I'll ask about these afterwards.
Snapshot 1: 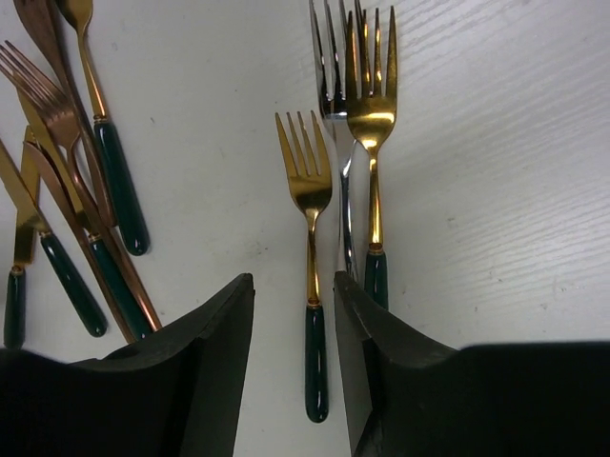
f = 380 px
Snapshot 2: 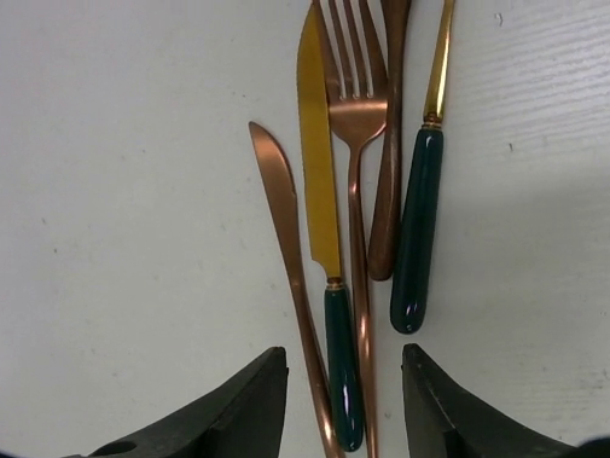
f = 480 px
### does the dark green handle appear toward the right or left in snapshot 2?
Right.

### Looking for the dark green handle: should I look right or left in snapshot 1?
Left.

